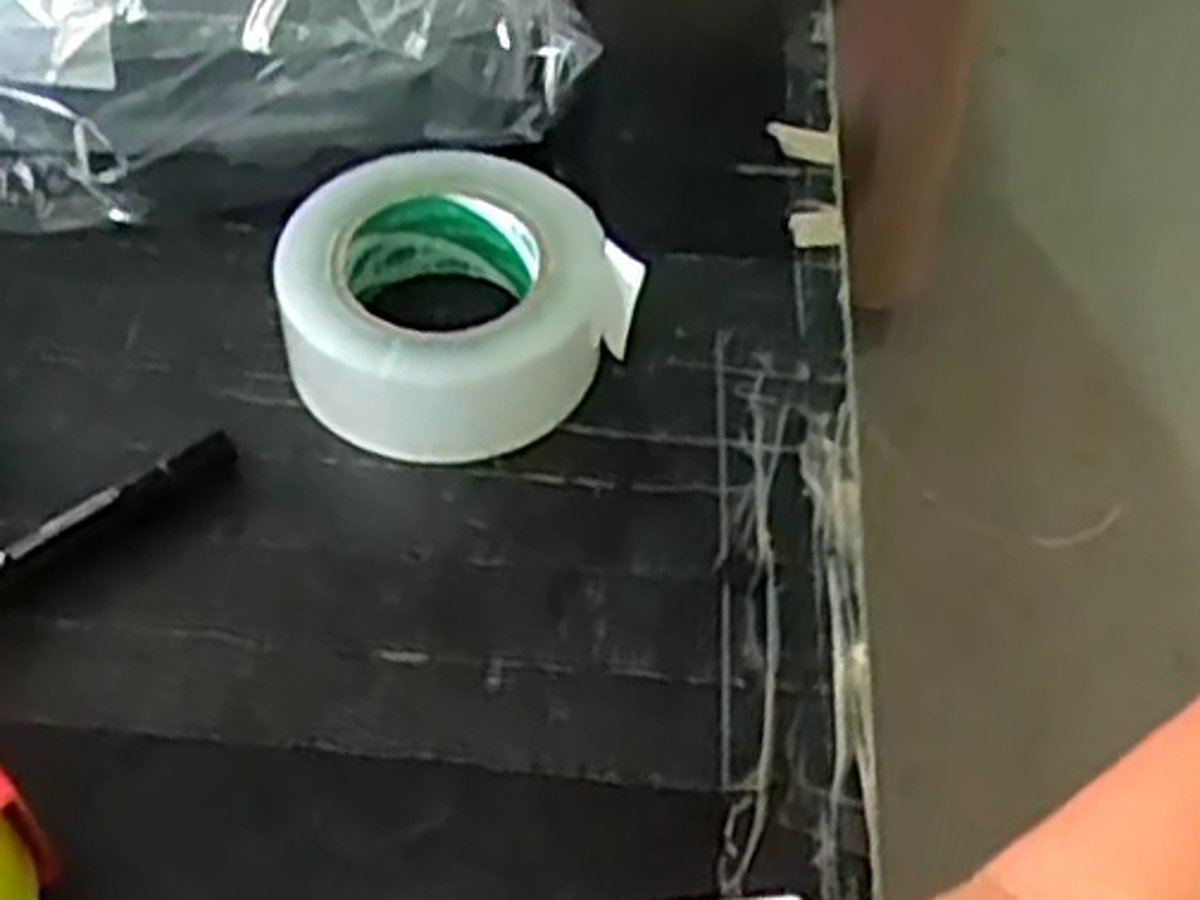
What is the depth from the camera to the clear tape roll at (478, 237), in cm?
59.1
